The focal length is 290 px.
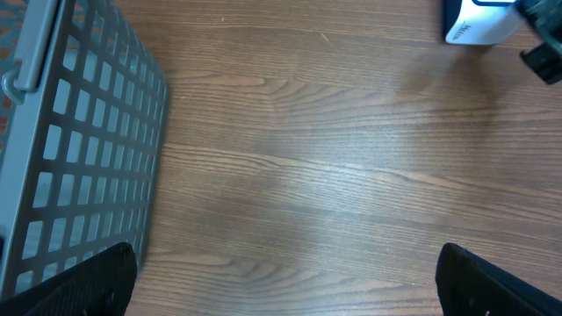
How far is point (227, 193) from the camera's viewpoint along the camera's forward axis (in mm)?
439

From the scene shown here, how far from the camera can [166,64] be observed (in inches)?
18.56

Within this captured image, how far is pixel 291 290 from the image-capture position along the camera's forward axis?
0.416 metres

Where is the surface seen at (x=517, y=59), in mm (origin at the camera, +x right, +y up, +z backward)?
(370, 157, -443)

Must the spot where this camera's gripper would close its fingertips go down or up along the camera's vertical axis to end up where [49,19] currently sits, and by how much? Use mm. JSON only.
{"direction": "up", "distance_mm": 129}

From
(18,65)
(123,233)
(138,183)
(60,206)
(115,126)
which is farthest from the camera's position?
(138,183)

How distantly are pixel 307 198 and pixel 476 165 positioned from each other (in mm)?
259

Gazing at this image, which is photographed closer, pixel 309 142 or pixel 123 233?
pixel 123 233

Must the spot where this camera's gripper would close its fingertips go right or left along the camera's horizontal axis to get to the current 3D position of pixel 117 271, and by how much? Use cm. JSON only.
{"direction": "left", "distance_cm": 4.8}

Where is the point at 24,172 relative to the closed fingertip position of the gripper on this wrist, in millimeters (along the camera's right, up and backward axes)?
(-169, 25, -91)

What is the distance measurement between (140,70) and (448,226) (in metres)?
0.469

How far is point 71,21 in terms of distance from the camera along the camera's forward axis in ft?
0.705

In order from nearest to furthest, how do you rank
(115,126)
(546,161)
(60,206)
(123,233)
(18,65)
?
(18,65) < (60,206) < (115,126) < (123,233) < (546,161)

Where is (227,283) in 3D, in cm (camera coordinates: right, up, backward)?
(-8.1, -18.6, -42.2)

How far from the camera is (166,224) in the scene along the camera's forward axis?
1.436 ft

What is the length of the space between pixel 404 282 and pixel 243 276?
234mm

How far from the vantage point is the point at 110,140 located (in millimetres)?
294

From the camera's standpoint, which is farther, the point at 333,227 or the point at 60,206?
the point at 333,227

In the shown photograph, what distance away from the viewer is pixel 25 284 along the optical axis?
207 millimetres

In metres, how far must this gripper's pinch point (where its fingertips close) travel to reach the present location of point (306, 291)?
0.359

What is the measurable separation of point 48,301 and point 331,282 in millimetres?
403

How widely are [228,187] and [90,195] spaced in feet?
0.645

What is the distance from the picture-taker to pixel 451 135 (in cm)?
43.3

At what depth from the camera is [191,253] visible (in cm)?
43.0

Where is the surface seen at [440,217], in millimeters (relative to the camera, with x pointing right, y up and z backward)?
(234, -86, -418)

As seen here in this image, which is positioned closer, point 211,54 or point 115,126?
point 115,126
